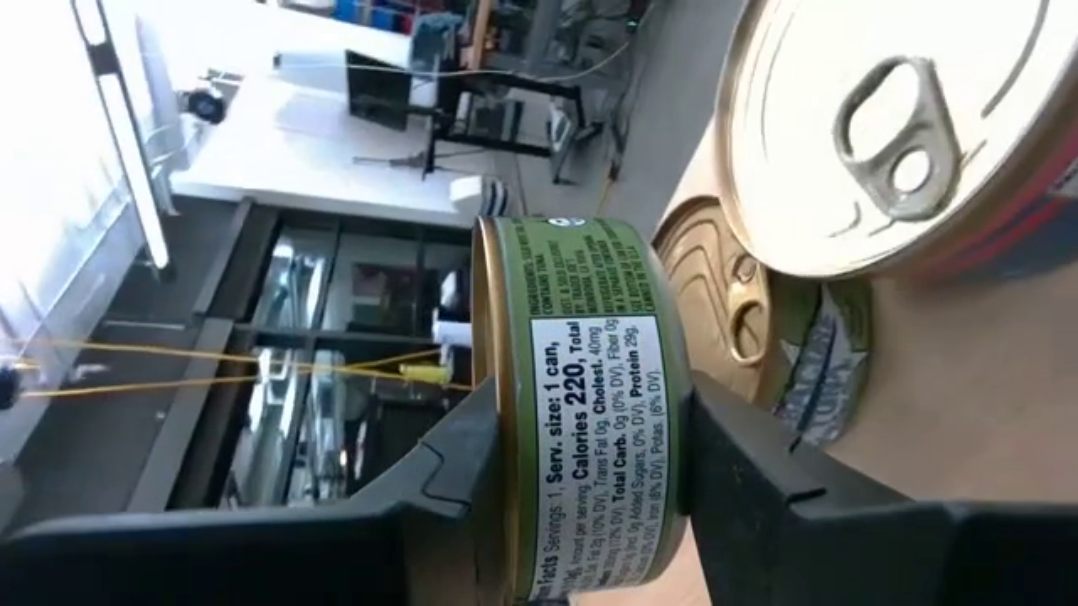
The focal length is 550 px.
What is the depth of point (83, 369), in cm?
325.7
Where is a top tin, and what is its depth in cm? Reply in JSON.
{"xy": [893, 98], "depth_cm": 9.6}
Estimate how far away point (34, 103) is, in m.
2.802
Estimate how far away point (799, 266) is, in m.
0.114
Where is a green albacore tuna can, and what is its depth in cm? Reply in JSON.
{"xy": [578, 335], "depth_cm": 9.2}
